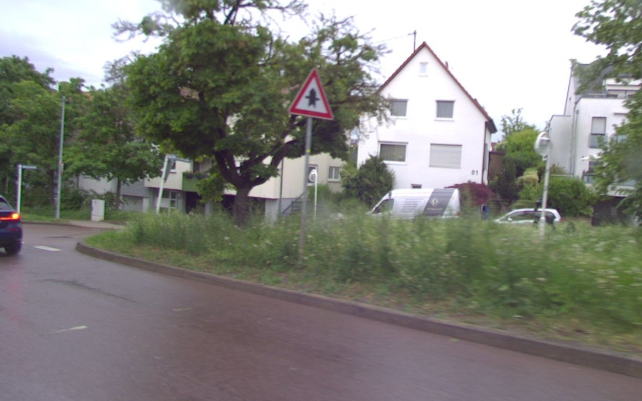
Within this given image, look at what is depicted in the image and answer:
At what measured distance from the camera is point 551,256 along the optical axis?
19.2ft

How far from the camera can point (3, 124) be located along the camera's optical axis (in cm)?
4016

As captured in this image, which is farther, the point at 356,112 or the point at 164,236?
the point at 164,236

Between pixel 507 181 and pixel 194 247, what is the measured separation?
1067 inches

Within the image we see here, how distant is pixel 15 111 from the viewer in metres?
36.6

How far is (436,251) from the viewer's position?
21.5 feet

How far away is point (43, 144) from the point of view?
120 ft

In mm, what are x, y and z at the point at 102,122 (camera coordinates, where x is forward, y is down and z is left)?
(31135, -4288, 12197)

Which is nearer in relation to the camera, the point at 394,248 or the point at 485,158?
the point at 394,248

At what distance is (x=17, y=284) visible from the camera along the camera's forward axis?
29.3 feet

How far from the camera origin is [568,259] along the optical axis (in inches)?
204

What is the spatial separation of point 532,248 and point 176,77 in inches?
307

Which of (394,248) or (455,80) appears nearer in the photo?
(394,248)

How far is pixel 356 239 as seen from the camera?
7.23 m

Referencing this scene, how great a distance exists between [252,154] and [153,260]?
318 centimetres

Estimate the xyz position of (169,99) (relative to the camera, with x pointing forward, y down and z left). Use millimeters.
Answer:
(10787, -1954, 2978)

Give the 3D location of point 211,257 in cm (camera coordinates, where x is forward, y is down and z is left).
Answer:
(960, 97, 189)

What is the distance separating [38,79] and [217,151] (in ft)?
125

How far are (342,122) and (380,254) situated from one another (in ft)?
17.2

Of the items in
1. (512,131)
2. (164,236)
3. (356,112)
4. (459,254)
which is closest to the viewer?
(459,254)

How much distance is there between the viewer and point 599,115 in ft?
119

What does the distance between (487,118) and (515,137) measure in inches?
457

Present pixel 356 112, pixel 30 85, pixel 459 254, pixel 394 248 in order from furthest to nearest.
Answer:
1. pixel 30 85
2. pixel 356 112
3. pixel 394 248
4. pixel 459 254
